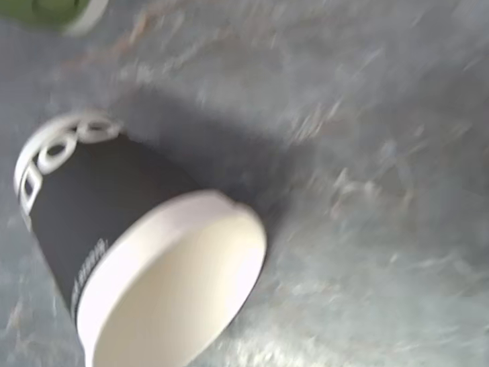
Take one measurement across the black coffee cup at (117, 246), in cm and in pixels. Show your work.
True size ≈ 7.3 cm
Edge pixels: (52, 273), (232, 201)
Apparent size = √((232 - 52)² + (273 - 201)²) = 194 px
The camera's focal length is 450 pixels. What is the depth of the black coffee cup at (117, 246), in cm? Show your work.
Distance = focal length · true size / apparent size = 450 · 7.3 / 194 = 16.9 cm
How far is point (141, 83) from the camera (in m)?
0.277
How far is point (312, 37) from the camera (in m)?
0.230
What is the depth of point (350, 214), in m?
0.213
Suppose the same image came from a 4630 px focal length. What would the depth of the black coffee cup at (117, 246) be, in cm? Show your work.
Distance = focal length · true size / apparent size = 4630 · 7.3 / 194 = 174.2 cm
